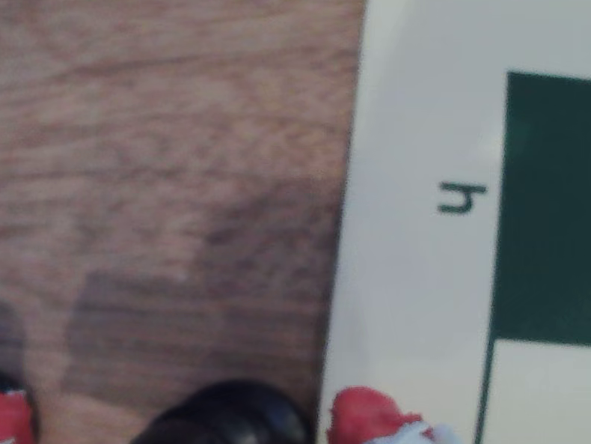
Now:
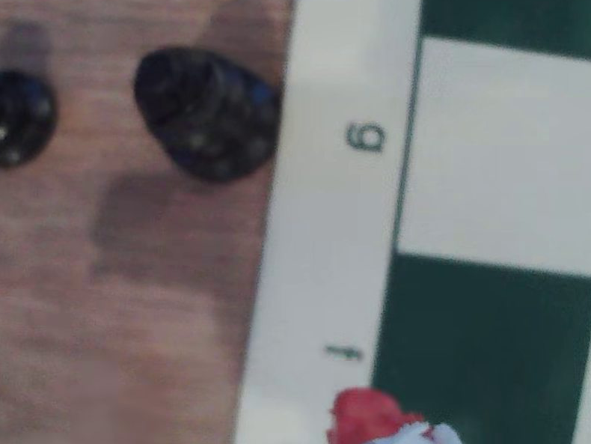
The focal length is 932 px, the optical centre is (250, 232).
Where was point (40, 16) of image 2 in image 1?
[11, 295]
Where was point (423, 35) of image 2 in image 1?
[498, 330]
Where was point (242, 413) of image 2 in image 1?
out of view
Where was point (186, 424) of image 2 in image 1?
out of view
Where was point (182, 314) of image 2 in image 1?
out of view
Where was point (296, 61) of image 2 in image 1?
[336, 368]
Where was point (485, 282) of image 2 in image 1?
out of view
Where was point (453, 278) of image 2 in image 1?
out of view
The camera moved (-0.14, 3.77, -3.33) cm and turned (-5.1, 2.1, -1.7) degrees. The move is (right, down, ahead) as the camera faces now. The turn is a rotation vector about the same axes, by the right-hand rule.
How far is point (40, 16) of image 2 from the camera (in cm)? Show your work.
In image 1: (11, 295)
Lens distortion: too large to triangulate
Depth: about 17.0 cm
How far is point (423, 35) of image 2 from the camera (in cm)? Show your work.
In image 1: (498, 330)
Lens distortion: too large to triangulate
Depth: about 15.6 cm
